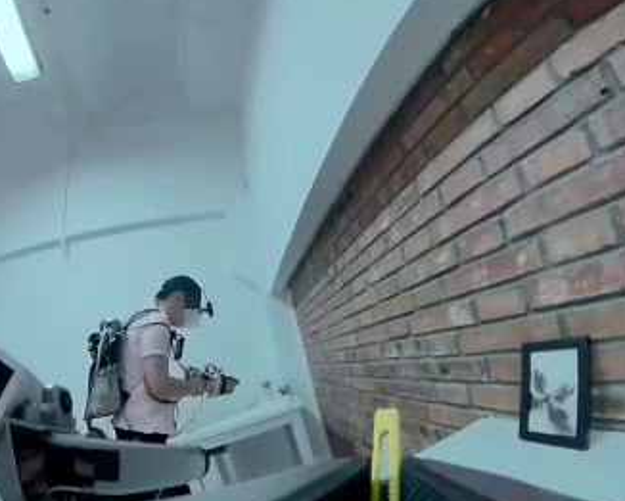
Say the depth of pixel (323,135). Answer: 762 millimeters
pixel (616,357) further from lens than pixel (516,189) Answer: no
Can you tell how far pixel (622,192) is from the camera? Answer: 224 millimeters
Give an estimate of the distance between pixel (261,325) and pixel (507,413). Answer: 1855 millimeters
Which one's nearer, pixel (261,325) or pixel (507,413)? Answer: pixel (507,413)
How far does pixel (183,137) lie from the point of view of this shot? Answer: 2522 millimeters
